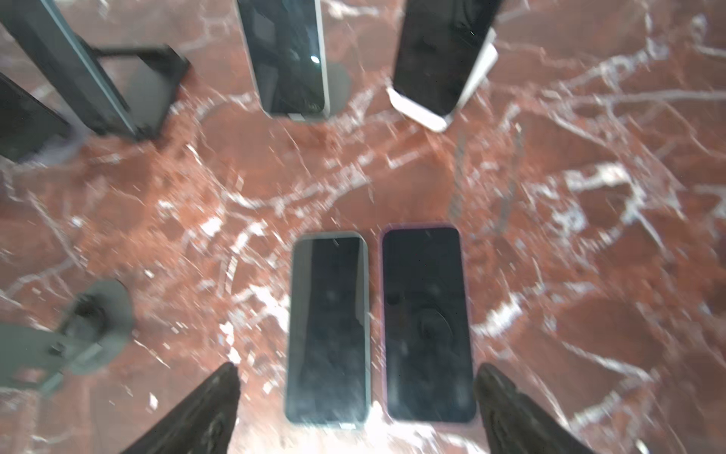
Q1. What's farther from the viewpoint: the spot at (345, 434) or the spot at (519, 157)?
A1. The spot at (519, 157)

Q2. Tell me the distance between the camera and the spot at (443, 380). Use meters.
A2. 0.200m

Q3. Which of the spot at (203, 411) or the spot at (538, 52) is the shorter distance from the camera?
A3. The spot at (203, 411)

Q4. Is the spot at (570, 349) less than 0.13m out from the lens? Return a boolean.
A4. False

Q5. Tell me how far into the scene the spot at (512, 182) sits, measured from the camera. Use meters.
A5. 0.239m

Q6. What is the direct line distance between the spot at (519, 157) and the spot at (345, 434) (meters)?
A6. 0.278m

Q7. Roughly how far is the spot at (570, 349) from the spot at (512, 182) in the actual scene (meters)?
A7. 0.136m

